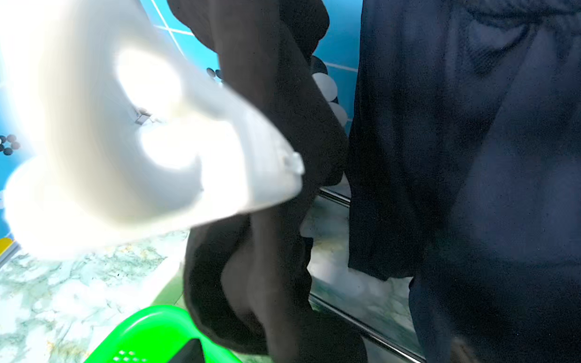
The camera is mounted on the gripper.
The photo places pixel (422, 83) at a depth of 203 millimeters.
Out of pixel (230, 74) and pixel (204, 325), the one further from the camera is pixel (204, 325).
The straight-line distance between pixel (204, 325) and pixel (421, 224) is 208 millimeters.
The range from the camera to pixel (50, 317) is 521 millimeters.
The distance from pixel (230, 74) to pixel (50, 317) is 592 millimeters.
